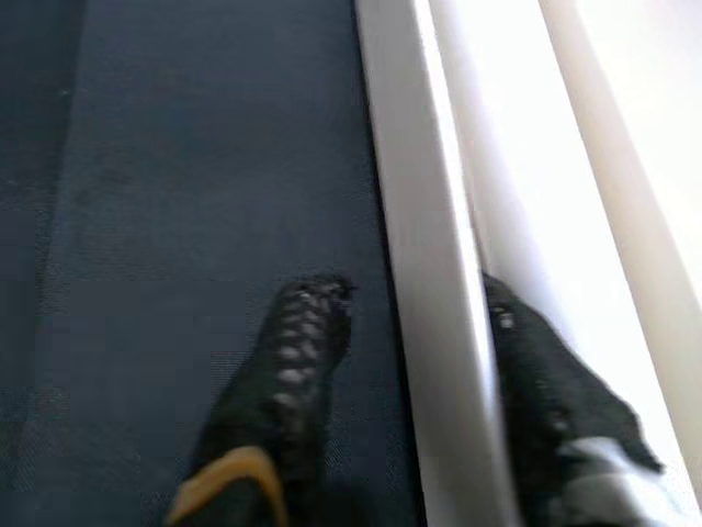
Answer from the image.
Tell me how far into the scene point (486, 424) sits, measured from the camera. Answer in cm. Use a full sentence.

Along the camera's viewing axis, point (486, 424) is 6.7 cm out.

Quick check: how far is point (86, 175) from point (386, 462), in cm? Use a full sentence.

The distance of point (86, 175) from point (386, 462) is about 14.7 cm.

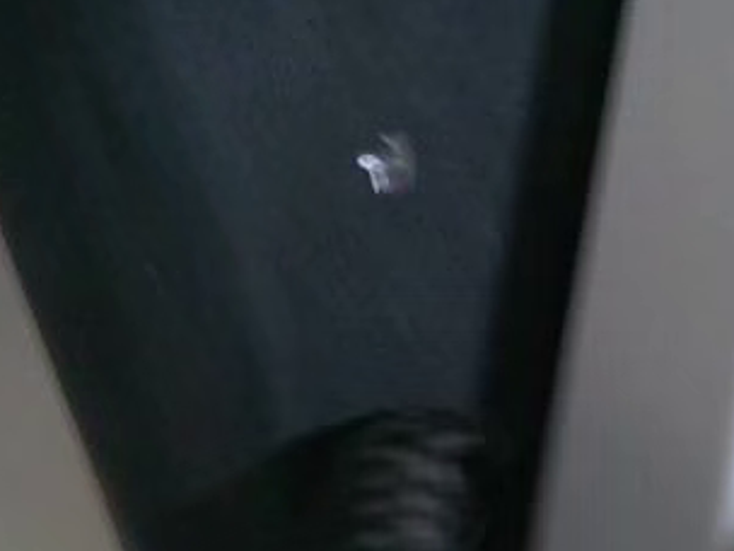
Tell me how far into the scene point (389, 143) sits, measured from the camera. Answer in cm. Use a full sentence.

Along the camera's viewing axis, point (389, 143) is 10.6 cm out.

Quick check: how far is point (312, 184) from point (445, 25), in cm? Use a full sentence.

The distance of point (312, 184) from point (445, 25) is about 2.3 cm.

